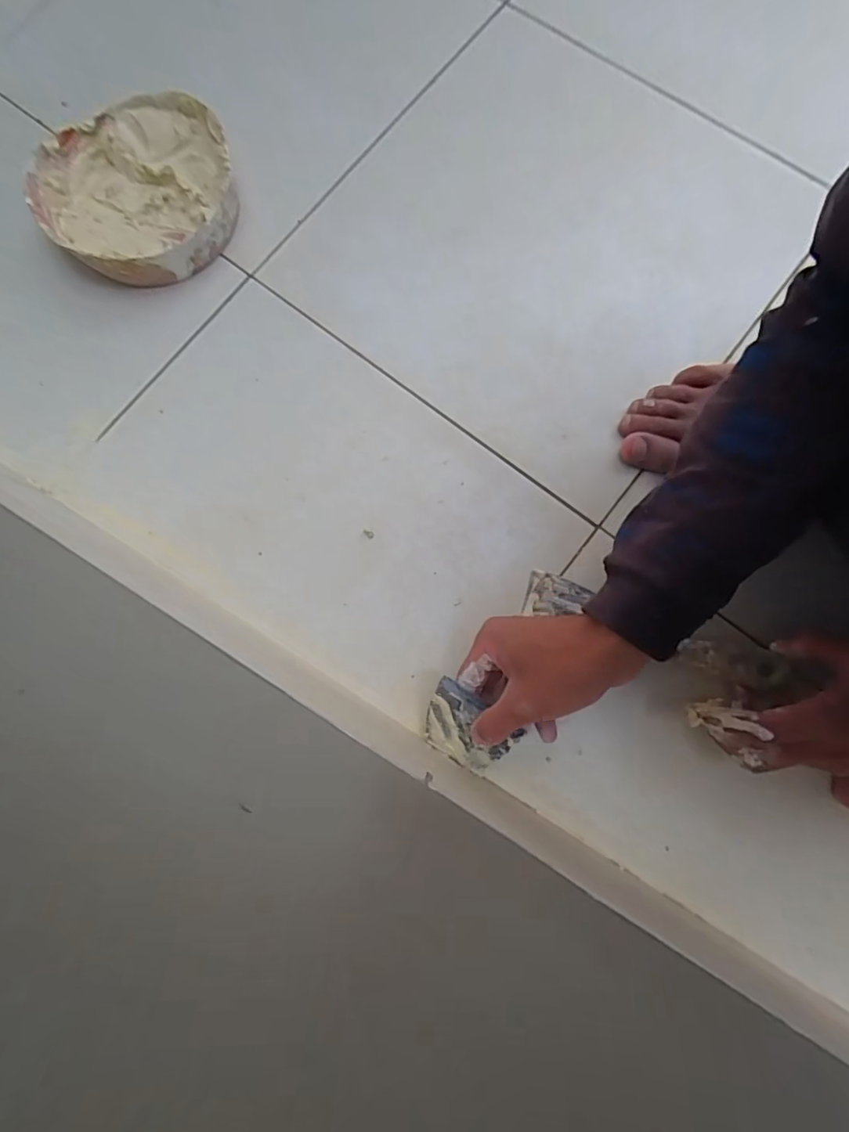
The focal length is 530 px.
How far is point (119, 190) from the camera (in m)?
0.47
